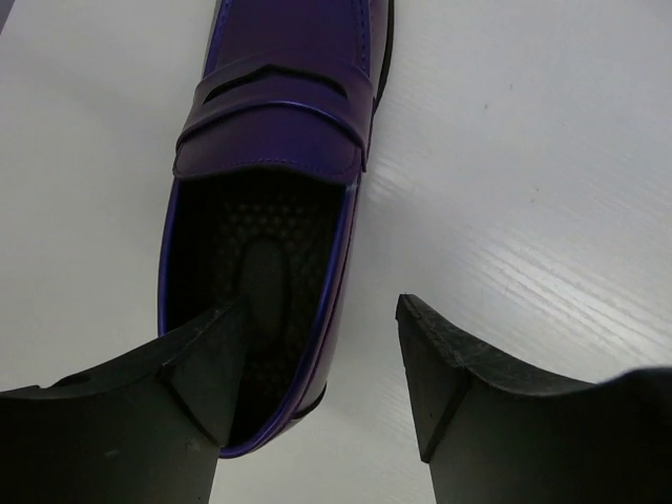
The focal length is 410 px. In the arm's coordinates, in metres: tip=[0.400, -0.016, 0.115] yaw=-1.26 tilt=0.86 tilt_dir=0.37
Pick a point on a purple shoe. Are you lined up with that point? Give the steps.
Purple shoe: pixel (276, 135)
Where the gripper would land if lowered straight down: (326, 297)
Error right in the picture ≈ -0.018 m
Error up in the picture ≈ 0.062 m
Picture right, in the arm's axes = (cos(yaw), sin(yaw)) = (cos(-1.26), sin(-1.26)) = (0.306, -0.952)
Picture up, in the arm's axes = (-sin(yaw), cos(yaw)) = (0.952, 0.306)
Move = error right × picture right + error up × picture up = -0.018 × (0.306, -0.952) + 0.062 × (0.952, 0.306) = (0.054, 0.036) m
New position = tip + move = (0.400, -0.016) + (0.054, 0.036) = (0.454, 0.020) m
Distance to move = √(0.054² + 0.036²) = 0.065 m
Lined up (within 0.02 m)? 0.065 ≥ 0.02, so no
